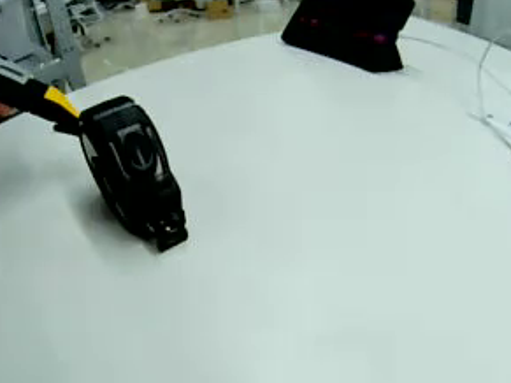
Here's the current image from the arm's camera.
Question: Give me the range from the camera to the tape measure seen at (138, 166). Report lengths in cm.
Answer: 22.9 cm

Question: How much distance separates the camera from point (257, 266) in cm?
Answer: 21.6 cm

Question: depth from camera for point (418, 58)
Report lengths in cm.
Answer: 51.5 cm

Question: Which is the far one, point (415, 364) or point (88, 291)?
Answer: point (88, 291)

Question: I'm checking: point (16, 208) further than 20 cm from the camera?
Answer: yes

